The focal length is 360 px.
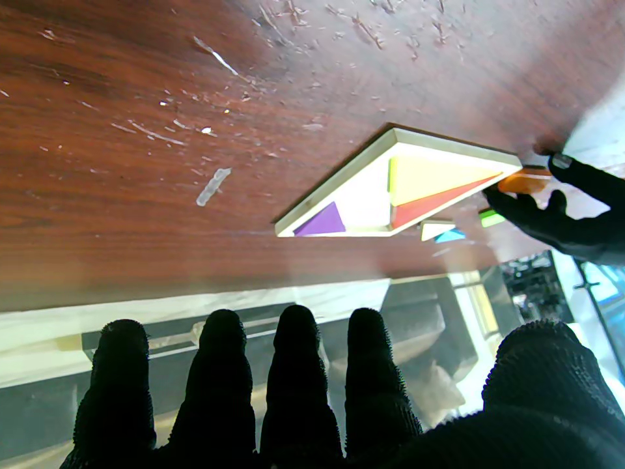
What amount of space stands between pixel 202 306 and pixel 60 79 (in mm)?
502

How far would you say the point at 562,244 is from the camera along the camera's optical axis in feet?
1.110

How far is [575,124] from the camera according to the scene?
0.935ft

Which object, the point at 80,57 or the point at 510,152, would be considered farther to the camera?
the point at 510,152

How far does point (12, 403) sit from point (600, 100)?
0.661 metres

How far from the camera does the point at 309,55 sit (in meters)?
0.159

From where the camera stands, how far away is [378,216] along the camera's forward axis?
38.0 cm

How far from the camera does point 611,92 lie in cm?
25.1

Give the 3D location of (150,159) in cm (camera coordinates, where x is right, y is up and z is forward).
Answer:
(-9.4, 4.4, 20.2)

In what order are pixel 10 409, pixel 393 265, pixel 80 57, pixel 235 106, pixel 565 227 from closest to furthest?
pixel 80 57 < pixel 235 106 < pixel 565 227 < pixel 10 409 < pixel 393 265

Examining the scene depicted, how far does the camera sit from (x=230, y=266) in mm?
465

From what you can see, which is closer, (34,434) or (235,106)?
(235,106)

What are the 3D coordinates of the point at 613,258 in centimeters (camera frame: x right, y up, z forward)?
(25.3, -2.0, 31.4)

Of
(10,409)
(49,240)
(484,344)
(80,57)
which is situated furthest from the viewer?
(484,344)

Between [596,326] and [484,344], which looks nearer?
[484,344]

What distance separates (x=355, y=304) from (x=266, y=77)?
70.2cm

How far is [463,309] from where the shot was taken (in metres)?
1.084

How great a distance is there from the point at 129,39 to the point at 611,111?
0.325 meters

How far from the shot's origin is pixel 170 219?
286 millimetres

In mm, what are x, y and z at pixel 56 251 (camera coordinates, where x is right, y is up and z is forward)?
(-222, -15, 294)

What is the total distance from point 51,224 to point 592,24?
347 millimetres

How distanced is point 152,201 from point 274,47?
0.498ft

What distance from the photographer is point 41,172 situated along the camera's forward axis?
0.621 ft
